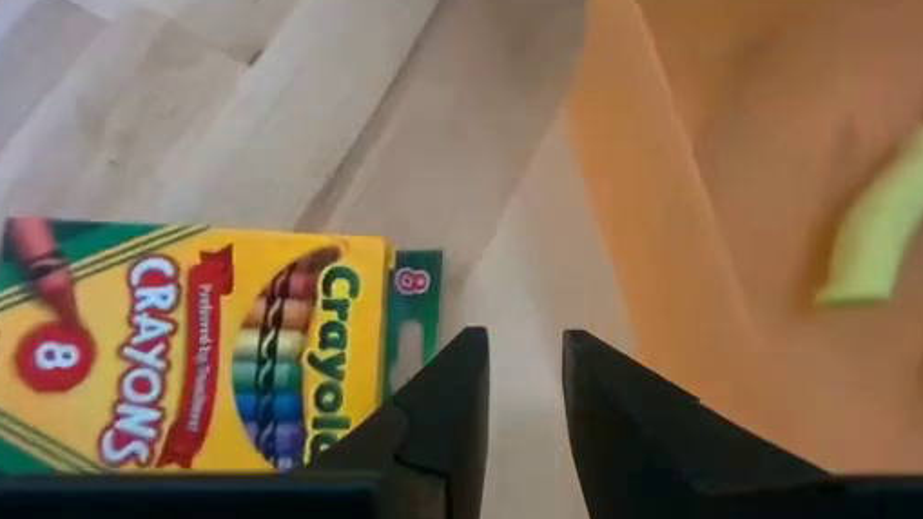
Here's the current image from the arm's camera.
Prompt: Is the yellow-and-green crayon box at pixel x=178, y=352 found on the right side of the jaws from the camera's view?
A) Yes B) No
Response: B)

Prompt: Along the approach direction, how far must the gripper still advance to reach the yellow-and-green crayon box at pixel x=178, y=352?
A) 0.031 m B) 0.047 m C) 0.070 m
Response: A)

